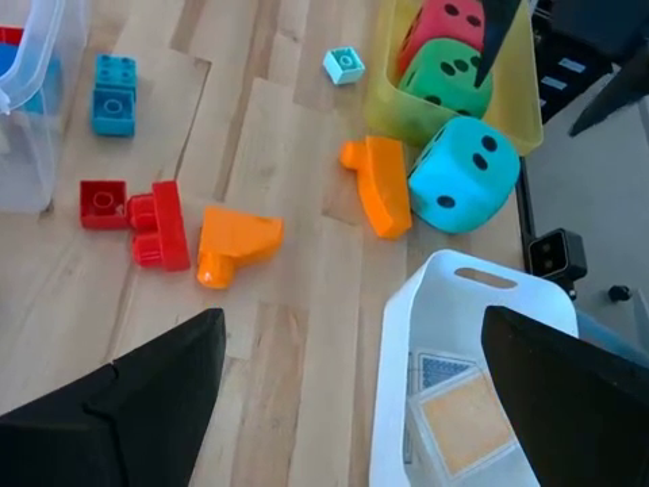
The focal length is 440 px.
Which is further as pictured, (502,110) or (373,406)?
(502,110)

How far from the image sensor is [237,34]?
0.47 metres

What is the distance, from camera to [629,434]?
0.06 metres

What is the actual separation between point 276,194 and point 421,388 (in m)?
0.21

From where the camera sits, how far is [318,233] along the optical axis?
0.40m

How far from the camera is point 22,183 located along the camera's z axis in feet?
0.99

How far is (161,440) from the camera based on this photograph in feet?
0.24

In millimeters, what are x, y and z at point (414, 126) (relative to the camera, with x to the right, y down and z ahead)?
(91, -119, 449)

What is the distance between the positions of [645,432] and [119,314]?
0.32 m

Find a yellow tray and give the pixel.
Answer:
(394, 81)

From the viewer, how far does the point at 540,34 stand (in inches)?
27.18

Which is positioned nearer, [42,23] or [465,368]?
[42,23]

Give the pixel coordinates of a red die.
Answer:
(449, 20)

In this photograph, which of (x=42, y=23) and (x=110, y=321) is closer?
(x=42, y=23)

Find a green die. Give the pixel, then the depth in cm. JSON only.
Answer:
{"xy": [449, 73], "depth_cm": 42.6}

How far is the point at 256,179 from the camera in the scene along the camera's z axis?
1.313 feet

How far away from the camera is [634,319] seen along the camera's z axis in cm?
168.8

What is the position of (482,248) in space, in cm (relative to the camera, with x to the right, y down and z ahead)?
(16.4, 0.5, 45.8)

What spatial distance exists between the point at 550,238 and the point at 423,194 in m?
0.14

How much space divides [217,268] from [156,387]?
0.26 m
